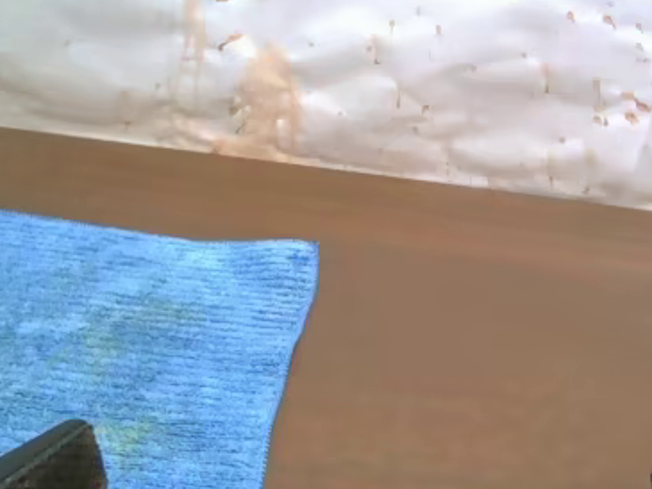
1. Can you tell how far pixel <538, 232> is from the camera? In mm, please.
535 mm.
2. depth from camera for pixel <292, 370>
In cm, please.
35.7 cm.
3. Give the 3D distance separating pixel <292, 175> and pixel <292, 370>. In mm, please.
287 mm.
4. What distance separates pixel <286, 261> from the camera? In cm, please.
44.0 cm.
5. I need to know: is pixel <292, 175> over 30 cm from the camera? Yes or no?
Yes.
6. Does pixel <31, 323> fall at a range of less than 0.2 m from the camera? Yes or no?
No.
